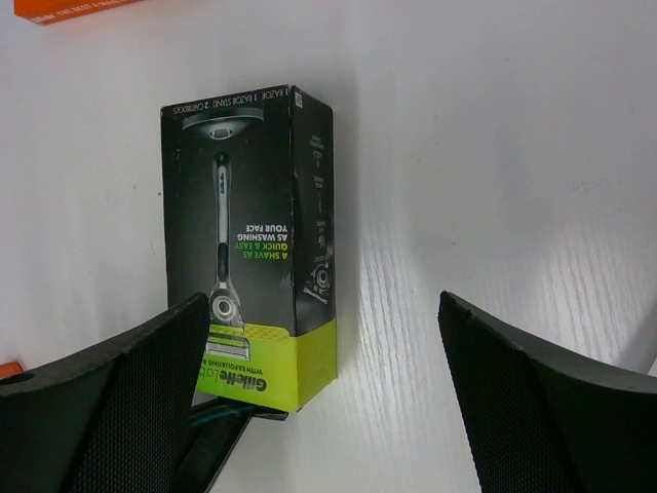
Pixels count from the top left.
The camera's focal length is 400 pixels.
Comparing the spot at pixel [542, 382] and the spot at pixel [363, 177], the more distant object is the spot at pixel [363, 177].
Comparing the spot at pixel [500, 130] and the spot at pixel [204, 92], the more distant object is the spot at pixel [204, 92].
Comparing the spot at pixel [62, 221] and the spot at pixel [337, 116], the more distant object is the spot at pixel [62, 221].
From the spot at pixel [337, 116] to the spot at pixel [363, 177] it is 4.4 cm.
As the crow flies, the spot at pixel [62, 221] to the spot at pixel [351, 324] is 30.7 cm.
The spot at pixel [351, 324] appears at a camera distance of 26.4 cm.
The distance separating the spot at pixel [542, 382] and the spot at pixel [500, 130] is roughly 17.7 cm.
